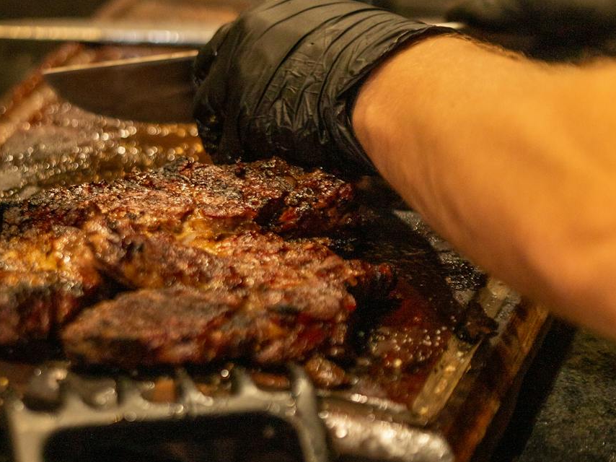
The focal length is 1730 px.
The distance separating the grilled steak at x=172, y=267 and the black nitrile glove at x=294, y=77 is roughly 0.114 m.
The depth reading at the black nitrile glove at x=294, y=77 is 0.725 m.
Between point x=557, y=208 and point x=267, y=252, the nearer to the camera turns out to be point x=557, y=208.
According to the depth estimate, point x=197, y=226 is 0.680 m from the camera.
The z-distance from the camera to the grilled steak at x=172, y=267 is 0.654 m.
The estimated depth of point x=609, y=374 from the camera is 0.702 m.
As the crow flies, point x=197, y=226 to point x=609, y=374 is 0.179 m.
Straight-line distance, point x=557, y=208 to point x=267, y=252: 0.133 m.
